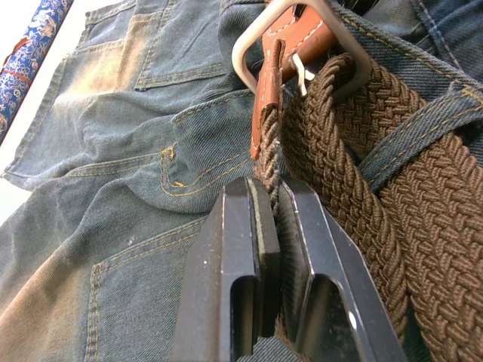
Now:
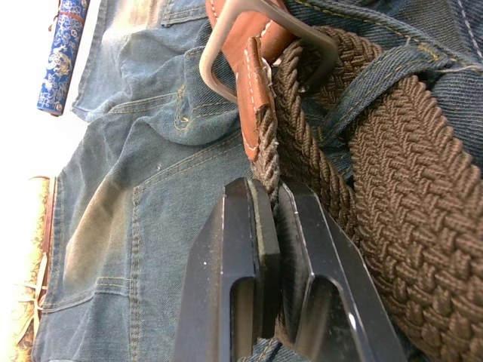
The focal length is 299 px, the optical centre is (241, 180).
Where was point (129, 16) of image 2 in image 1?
[91, 82]
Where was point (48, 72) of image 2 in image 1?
out of view
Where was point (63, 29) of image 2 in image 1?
[5, 87]
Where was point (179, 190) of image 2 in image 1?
[160, 268]
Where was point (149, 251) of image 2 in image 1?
[112, 351]
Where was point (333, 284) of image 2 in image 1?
on the gripper
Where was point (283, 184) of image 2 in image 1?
on the gripper
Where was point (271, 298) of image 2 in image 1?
on the gripper
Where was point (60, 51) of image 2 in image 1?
out of view
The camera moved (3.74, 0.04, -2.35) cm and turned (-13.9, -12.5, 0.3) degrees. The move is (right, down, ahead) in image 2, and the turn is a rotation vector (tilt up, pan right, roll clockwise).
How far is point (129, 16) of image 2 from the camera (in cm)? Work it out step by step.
Same point in image 1: (91, 82)
Lens distortion: small
With the camera's turn undone = (91, 82) rotated by (13.9, 12.5, -0.3) degrees = (153, 6)
Shift in x = 153 - 129 = 24 px
Pixels from centre = 153 - 241 = -88 px
Depth = (focal length * move right - pixels from centre * move ahead) / shift = (299 * 3.74 - (-88) * (-2.35)) / 24 = (1118.26 - 206.8) / 24 = 911.46 / 24 = 38.0 cm
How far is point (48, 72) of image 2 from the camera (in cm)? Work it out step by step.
Same point in image 1: out of view, so can't triangulate
Depth by eye ~ 47.4 cm
